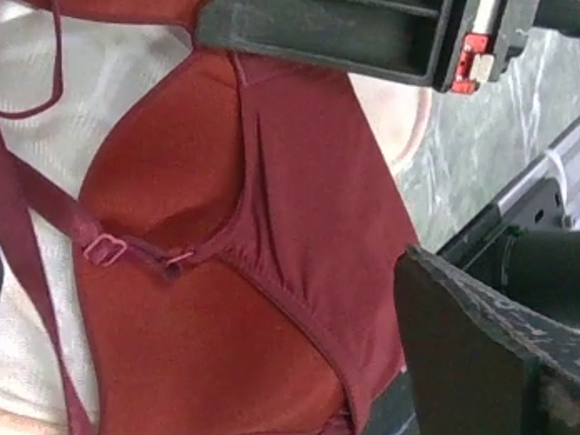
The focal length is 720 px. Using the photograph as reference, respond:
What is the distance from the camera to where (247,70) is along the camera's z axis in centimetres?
24.8

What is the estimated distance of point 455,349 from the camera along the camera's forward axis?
0.114 metres

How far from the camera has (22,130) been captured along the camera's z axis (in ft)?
0.749

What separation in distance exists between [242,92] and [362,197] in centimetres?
5.8

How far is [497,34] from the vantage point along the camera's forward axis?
9.01 inches

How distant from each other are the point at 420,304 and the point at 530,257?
0.361 meters

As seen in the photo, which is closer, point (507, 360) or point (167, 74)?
point (507, 360)

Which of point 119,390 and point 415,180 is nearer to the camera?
point 119,390

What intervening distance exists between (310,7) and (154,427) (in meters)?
0.149

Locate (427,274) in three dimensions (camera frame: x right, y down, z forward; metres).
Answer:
(0.023, 0.010, 0.128)

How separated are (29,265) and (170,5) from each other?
9.8 centimetres

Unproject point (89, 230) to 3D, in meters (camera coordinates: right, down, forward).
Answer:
(-0.068, 0.004, 0.239)

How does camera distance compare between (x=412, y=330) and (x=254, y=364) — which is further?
(x=254, y=364)

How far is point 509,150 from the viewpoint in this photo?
526mm

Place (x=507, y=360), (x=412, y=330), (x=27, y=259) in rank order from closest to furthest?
(x=507, y=360), (x=412, y=330), (x=27, y=259)

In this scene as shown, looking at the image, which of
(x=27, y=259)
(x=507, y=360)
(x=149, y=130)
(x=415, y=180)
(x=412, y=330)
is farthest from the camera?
(x=415, y=180)

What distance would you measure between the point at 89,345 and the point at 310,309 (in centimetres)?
7.7

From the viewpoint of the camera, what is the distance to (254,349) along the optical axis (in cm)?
25.2

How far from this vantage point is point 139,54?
0.257 meters

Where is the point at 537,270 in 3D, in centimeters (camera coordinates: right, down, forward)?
(15.2, 3.2, 46.3)

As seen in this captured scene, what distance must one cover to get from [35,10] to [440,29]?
0.134m

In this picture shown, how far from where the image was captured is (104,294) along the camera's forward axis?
24.1cm

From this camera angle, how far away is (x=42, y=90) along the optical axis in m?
0.232
